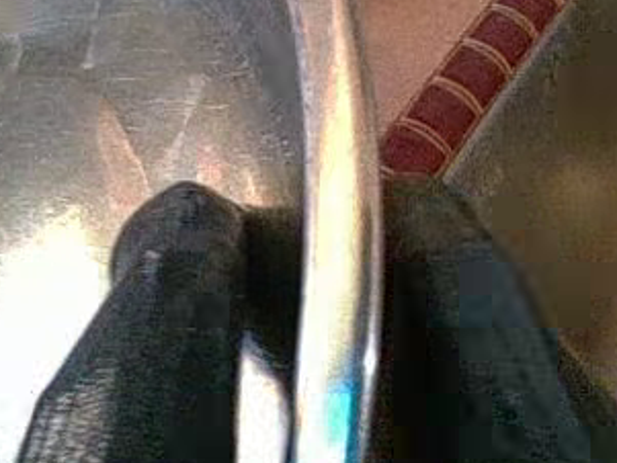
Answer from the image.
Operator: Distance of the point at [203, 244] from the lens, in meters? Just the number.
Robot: 0.076
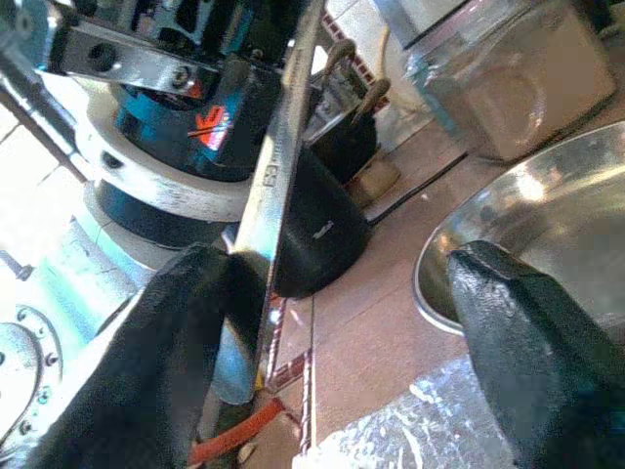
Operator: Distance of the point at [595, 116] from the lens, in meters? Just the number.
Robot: 0.336
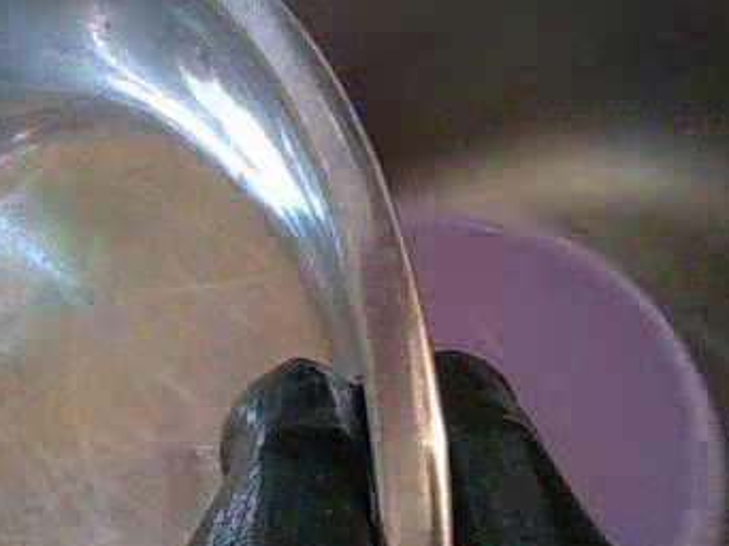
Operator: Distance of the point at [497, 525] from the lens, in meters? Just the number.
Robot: 0.065
